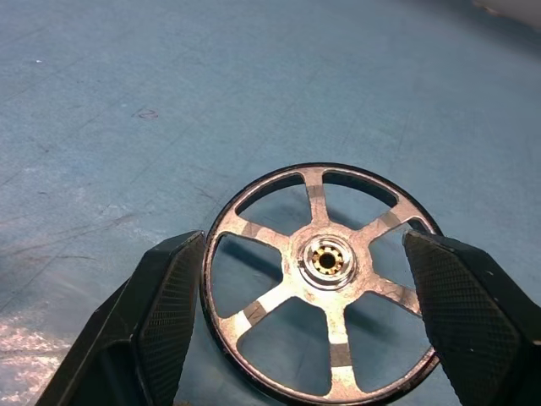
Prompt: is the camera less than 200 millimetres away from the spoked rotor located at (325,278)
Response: Yes.

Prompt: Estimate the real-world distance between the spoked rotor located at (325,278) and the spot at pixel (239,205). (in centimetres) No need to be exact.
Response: 4 centimetres.

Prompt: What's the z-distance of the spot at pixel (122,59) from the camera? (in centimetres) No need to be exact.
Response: 19 centimetres.

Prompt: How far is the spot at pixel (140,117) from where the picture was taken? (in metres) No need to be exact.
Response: 0.17 metres.

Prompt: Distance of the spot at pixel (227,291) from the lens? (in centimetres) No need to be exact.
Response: 13 centimetres.

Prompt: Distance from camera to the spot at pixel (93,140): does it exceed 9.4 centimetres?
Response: Yes.

